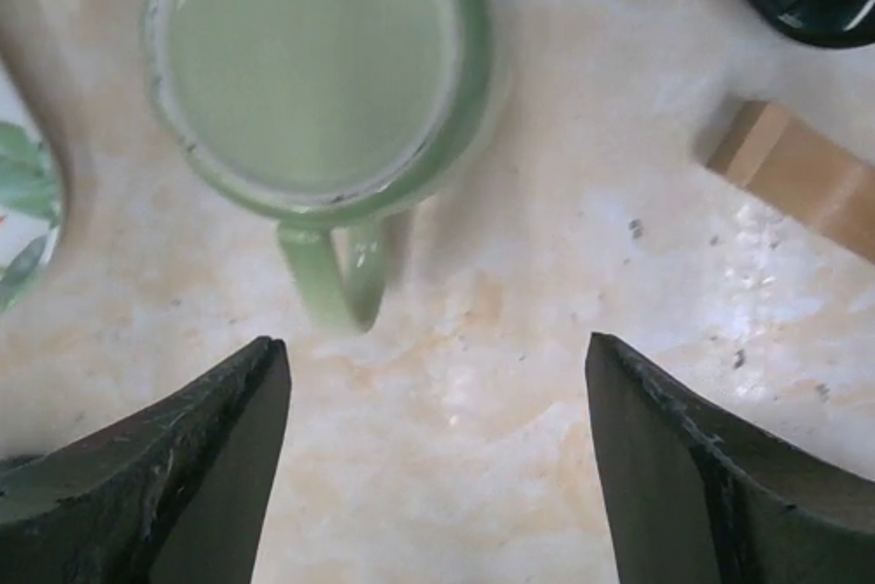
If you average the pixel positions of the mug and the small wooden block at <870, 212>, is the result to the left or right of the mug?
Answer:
right
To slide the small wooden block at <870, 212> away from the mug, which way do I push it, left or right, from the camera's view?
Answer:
right
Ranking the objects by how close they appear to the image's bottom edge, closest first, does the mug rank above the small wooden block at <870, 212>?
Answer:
no
